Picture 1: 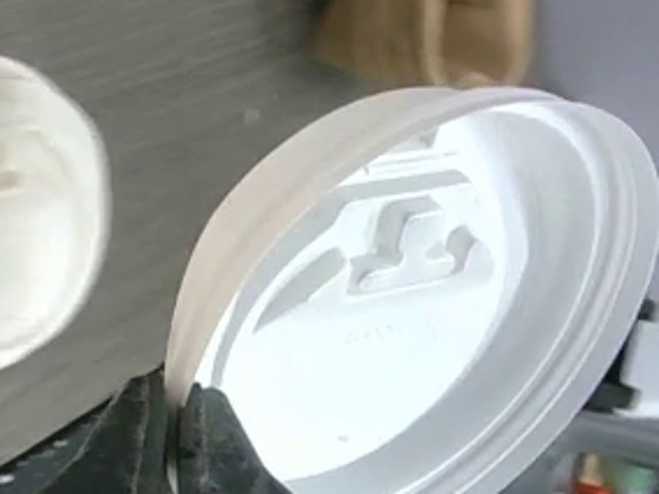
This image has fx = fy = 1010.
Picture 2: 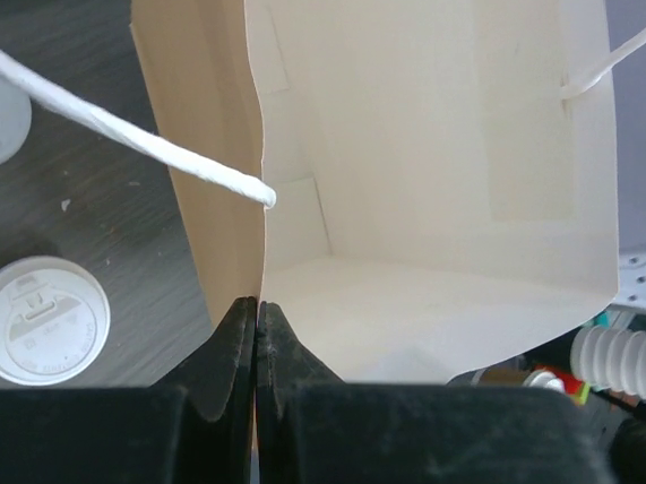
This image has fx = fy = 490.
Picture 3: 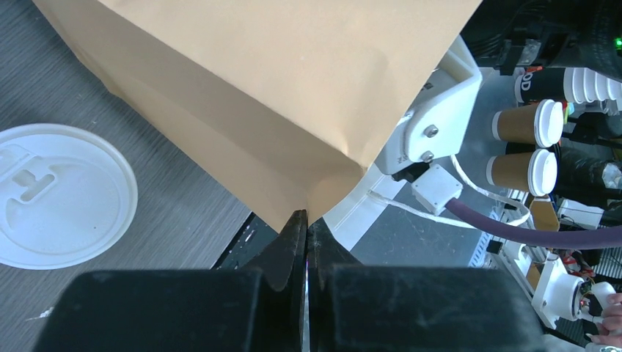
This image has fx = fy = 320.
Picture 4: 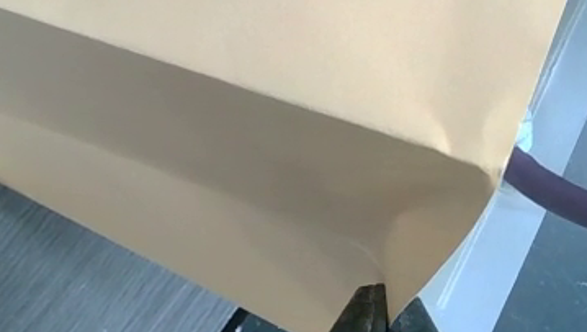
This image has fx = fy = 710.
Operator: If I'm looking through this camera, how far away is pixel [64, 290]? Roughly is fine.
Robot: The depth is 33 centimetres.
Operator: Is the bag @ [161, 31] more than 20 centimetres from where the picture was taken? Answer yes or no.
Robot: no
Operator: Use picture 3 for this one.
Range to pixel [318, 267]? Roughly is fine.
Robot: 8 centimetres.
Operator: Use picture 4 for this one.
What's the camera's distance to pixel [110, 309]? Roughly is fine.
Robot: About 34 centimetres.
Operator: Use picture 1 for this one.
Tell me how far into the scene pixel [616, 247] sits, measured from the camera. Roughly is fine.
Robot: Approximately 18 centimetres.
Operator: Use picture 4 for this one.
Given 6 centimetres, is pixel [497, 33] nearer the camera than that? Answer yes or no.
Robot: no
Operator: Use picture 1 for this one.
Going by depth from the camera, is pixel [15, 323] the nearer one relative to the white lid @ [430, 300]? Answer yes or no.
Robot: no
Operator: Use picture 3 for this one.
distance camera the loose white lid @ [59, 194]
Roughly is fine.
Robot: Roughly 19 centimetres.
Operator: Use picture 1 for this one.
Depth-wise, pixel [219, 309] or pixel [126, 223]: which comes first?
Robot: Pixel [219, 309] sits closer.
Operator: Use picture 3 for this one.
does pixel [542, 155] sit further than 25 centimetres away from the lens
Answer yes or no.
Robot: yes
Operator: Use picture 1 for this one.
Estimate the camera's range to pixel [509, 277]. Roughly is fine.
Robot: It's 19 centimetres away.
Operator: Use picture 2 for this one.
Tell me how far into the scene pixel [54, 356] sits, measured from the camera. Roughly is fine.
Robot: Close to 31 centimetres.
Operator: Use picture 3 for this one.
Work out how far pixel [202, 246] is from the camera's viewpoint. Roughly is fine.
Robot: About 34 centimetres.
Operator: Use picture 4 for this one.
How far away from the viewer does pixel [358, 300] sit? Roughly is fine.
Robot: Pixel [358, 300] sits about 13 centimetres away.
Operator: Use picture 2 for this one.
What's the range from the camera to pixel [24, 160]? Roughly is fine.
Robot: The camera is 38 centimetres from pixel [24, 160].
